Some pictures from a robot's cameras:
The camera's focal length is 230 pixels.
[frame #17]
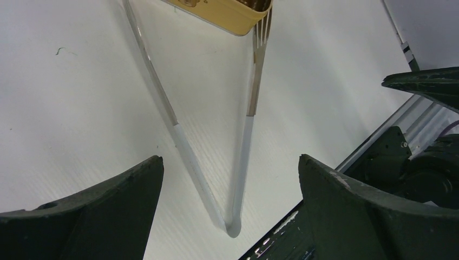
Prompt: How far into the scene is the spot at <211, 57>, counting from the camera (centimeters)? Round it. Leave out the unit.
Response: 30

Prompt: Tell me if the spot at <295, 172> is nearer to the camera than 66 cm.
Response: Yes

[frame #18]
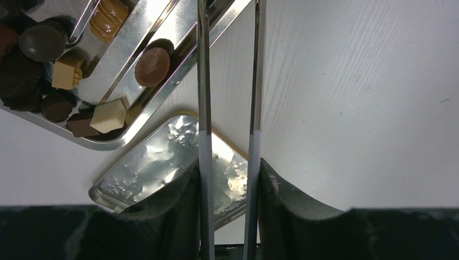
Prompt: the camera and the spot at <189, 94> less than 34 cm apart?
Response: Yes

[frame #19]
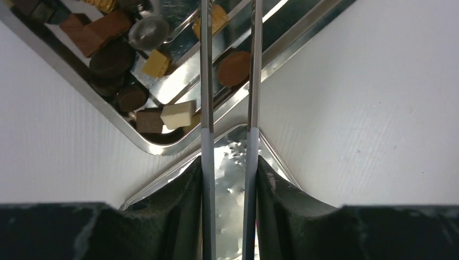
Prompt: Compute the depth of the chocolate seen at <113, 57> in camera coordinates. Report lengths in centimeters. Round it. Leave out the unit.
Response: 20

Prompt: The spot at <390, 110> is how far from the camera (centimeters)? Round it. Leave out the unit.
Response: 25

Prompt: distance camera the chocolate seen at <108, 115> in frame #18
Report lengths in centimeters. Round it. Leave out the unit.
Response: 21

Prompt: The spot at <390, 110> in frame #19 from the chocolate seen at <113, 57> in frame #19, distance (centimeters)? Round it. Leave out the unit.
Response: 28

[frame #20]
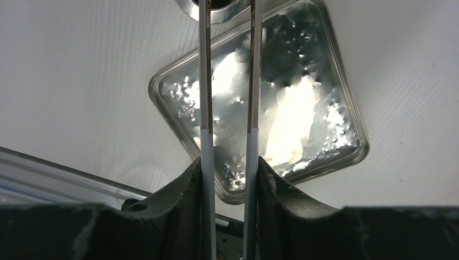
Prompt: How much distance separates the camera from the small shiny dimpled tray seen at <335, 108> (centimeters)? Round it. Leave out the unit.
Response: 24

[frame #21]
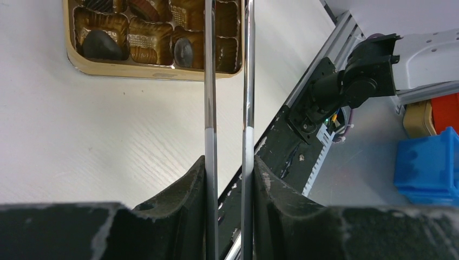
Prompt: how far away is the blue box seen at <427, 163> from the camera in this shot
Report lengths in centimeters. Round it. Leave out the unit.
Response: 53

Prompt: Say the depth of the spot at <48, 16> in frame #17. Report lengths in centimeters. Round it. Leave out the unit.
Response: 23

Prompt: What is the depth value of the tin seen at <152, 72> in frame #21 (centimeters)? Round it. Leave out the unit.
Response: 25

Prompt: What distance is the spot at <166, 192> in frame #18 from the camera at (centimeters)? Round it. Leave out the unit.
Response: 9

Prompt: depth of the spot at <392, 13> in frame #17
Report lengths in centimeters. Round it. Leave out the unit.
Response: 50

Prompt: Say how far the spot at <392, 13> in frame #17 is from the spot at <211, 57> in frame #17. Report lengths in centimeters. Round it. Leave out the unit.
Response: 45

